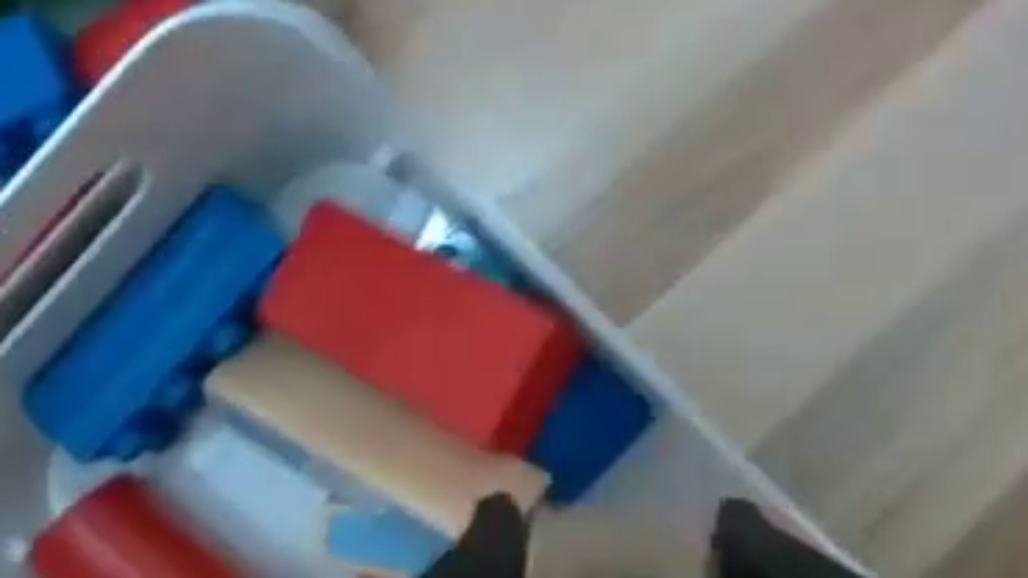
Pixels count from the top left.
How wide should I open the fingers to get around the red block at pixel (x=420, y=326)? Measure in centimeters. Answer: Roughly 2.8 centimeters.
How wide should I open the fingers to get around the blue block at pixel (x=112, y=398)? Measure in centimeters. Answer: Roughly 2.4 centimeters.
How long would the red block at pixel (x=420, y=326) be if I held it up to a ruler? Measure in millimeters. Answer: Roughly 63 millimeters.
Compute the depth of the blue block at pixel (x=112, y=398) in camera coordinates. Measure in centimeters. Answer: Roughly 19.0 centimeters.
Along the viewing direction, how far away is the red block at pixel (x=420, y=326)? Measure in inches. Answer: Roughly 7.0 inches.
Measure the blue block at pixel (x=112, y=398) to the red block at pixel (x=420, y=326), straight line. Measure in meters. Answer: Roughly 0.069 meters.
